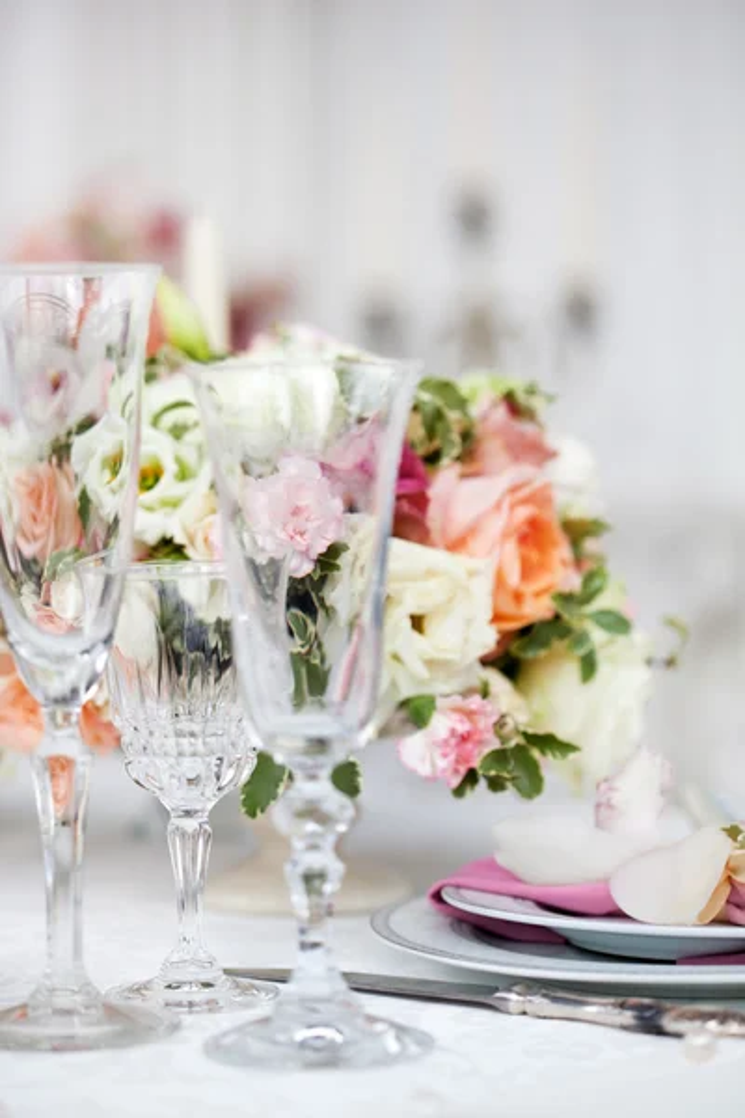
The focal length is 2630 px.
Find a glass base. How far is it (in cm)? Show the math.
Pixel: (317, 1038)
Edges: (207, 1042), (431, 1038)
Span in pixels = √((431 - 207)² + (1042 - 1038)²) = 224 px
True span ≈ 6.8 cm
Depth = focal length × true span / span in pixels = 2630 × 6.8 / 224 = 79.8 cm
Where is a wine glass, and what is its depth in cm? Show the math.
Pixel: (310, 643)
Edges: (304, 364), (321, 1063)
Span in pixels = √((321 - 304)² + (1063 - 364)²) = 699 px
True span ≈ 21.6 cm
Depth = focal length × true span / span in pixels = 2630 × 21.6 / 699 = 81.3 cm
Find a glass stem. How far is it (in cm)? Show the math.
Pixel: (62, 859)
Edges: (62, 710), (66, 1008)
Span in pixels = √((66 - 62)² + (1008 - 710)²) = 298 px
True span ≈ 9.5 cm
Depth = focal length × true span / span in pixels = 2630 × 9.5 / 298 = 83.8 cm
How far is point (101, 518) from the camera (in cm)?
85.1
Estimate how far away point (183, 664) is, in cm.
90.9
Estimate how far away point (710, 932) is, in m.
0.875
